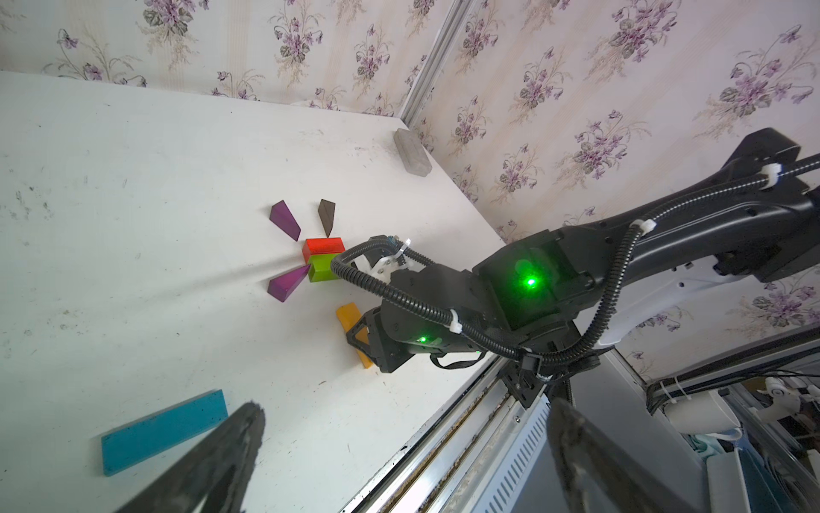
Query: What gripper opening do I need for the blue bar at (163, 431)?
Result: It measures about 3.4 centimeters.
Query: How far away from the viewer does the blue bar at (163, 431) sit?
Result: 26.6 centimeters.
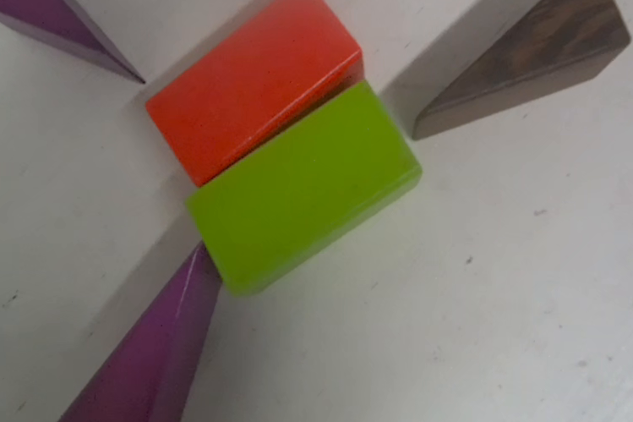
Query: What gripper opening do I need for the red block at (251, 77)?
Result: It measures about 3.1 centimeters.
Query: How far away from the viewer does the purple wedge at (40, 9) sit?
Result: 17.9 centimeters.
